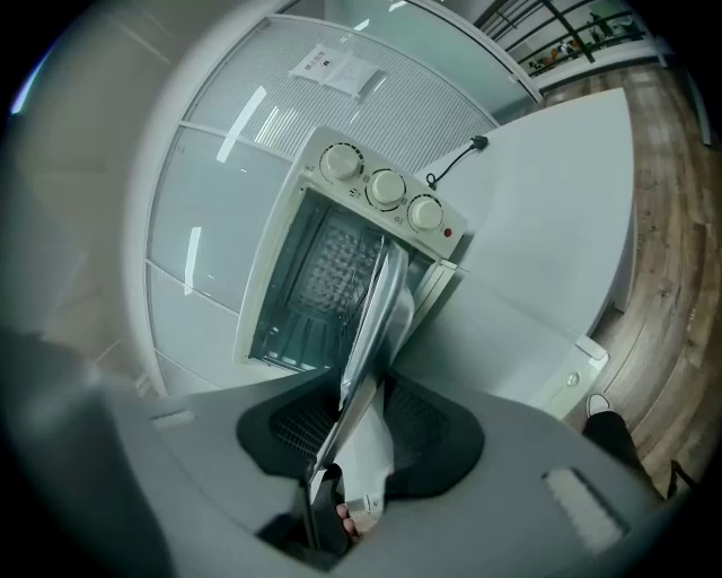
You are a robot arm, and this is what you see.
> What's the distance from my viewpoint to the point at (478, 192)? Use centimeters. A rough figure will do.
roughly 25 centimeters
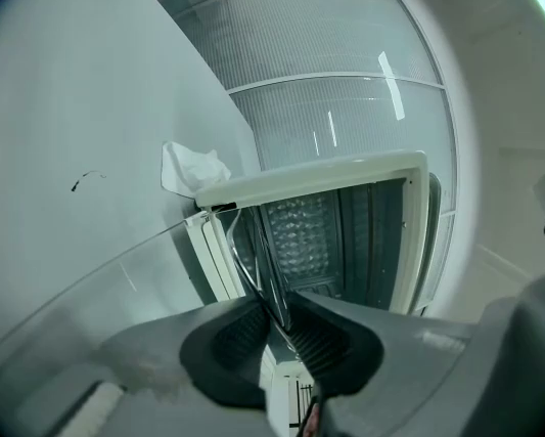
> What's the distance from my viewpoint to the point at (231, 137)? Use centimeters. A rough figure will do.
roughly 37 centimeters
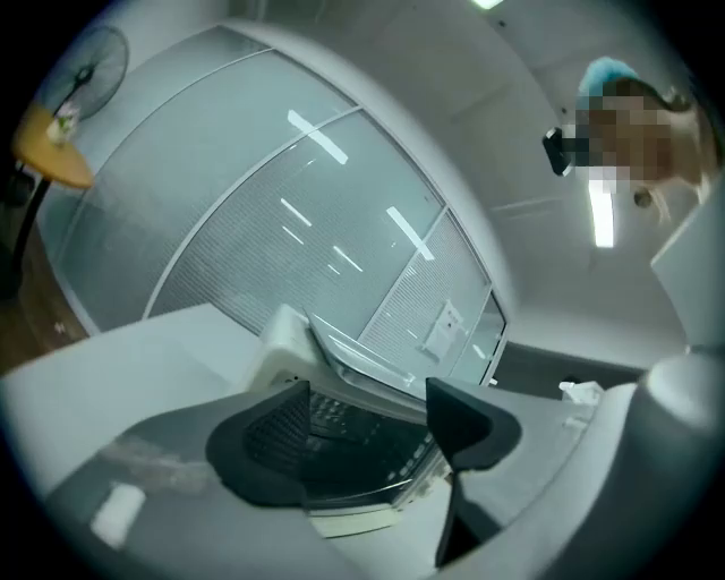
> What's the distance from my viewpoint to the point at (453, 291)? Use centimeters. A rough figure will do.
roughly 136 centimeters
